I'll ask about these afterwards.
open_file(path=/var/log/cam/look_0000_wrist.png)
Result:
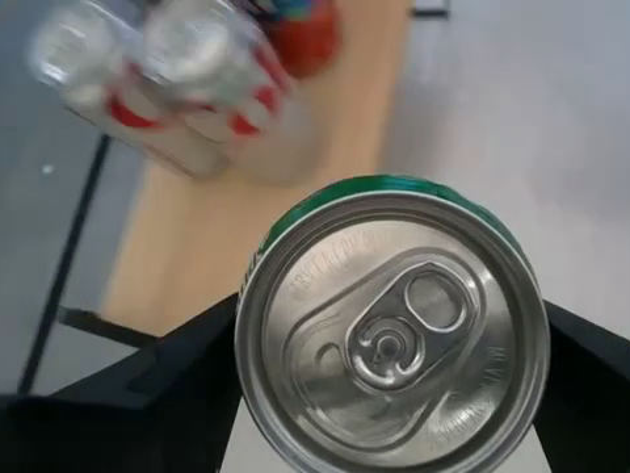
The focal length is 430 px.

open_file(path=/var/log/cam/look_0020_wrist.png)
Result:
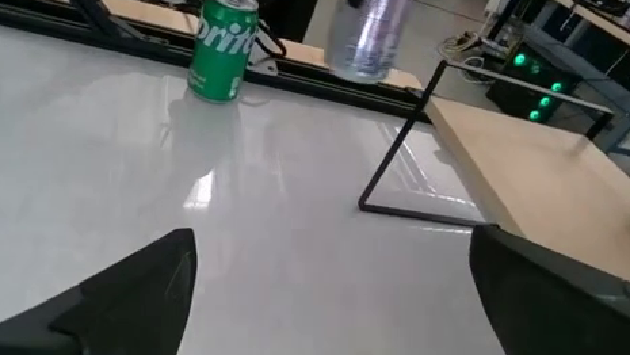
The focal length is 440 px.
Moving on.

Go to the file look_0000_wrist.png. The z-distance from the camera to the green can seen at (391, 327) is 8 cm.
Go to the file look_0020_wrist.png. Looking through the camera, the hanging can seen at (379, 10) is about 39 cm away.
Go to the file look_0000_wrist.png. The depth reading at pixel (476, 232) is 8 cm.
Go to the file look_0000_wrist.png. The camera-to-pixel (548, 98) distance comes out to 40 cm.
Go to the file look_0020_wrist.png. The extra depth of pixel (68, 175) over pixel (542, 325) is 29 cm.
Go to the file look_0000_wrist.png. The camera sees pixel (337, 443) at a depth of 8 cm.
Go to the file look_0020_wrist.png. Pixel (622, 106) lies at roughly 319 cm from the camera.
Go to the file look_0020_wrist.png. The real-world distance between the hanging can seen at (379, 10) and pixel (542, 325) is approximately 36 cm.
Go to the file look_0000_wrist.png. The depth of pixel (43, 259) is 161 cm.
